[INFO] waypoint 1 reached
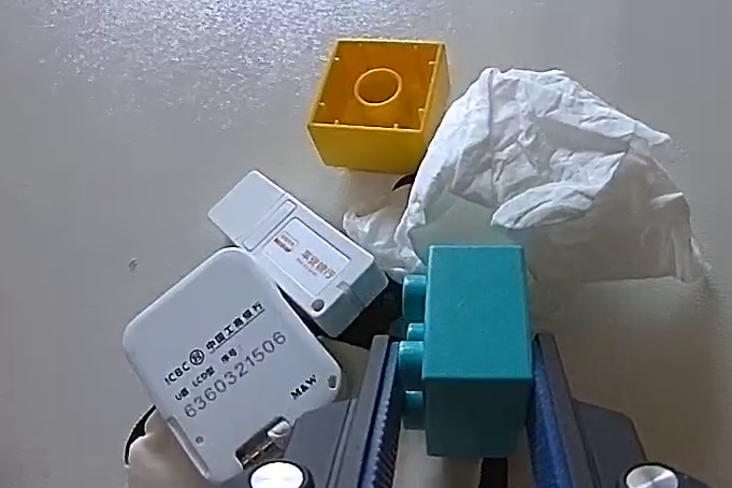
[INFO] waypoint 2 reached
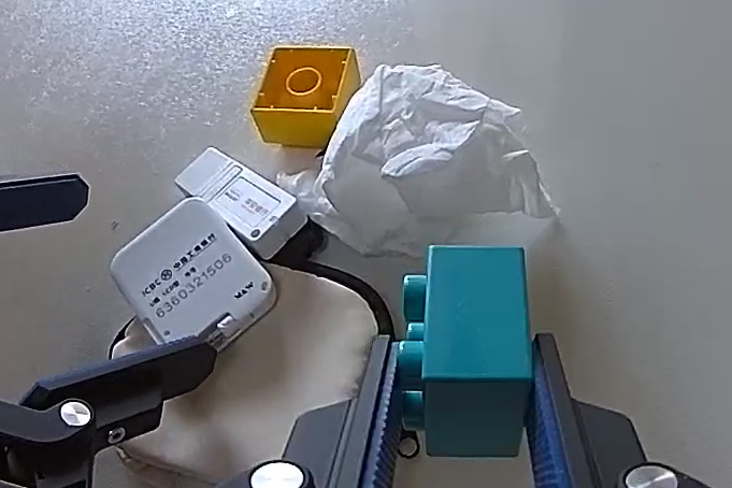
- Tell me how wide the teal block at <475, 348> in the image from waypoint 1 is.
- The teal block at <475, 348> in the image from waypoint 1 is roughly 23 millimeters across.
